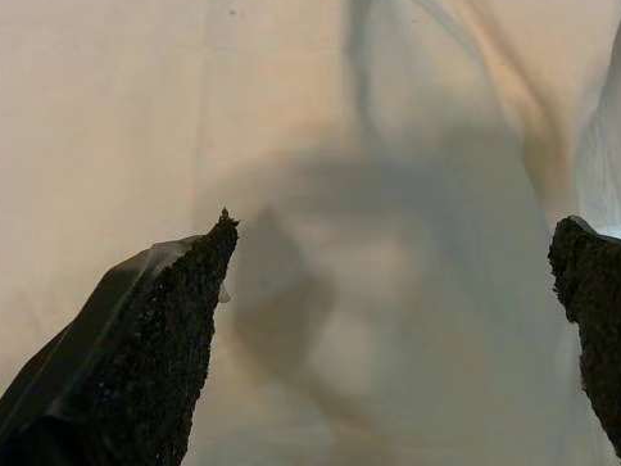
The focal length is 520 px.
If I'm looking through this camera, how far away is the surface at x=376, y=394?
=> roughly 12.1 centimeters
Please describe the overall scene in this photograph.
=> A pale, cloth-like surface fills the background, marked by soft shadows and several folds towards the upper right. Two dark gripper fingers with rough, worn-looking inner surfaces extend into view from the lower left and the right. No object is held between them.
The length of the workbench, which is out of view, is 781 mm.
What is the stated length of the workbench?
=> The stated length of the workbench is 781 mm.
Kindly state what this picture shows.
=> The picture shows two dark, rough-surfaced gripper fingers in front of a pale, softly shadowed cloth-like surface.
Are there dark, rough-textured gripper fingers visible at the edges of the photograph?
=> Yes, there are.
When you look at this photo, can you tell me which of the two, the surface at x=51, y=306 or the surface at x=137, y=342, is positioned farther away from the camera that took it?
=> the surface at x=51, y=306
